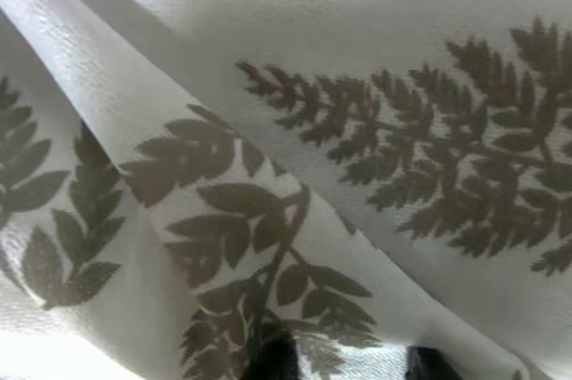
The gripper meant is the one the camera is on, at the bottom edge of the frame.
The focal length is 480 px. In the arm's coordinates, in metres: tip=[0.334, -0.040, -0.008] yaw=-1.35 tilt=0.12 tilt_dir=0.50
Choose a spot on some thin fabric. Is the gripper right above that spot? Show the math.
Thin fabric: pixel (357, 135)
Going straight down, the gripper lands at: (337, 366)
Error right in the picture ≈ 0.003 m
Error up in the picture ≈ 0.045 m
Picture right, in the arm's axes = (cos(yaw), sin(yaw)) = (cos(-1.35), sin(-1.35)) = (0.219, -0.976)
Picture up, in the arm's axes = (-sin(yaw), cos(yaw)) = (0.976, 0.219)
Move = error right × picture right + error up × picture up = 0.003 × (0.219, -0.976) + 0.045 × (0.976, 0.219) = (0.045, 0.007) m
Target = tip + move = (0.334, -0.040) + (0.045, 0.007) = (0.379, -0.033) m
Distance to move = √(0.045² + 0.007²) = 0.046 m
Lined up (within 0.02 m)? 0.046 ≥ 0.02, so no
